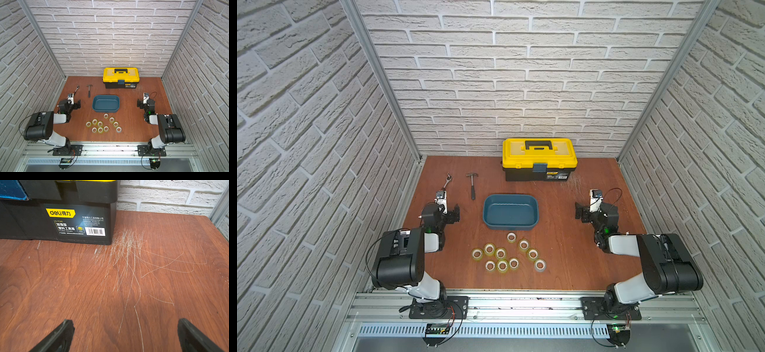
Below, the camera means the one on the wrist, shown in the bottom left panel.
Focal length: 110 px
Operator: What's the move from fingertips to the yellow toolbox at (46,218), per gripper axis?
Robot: left by 16.9 cm / up by 6.6 cm / forward by 17.5 cm
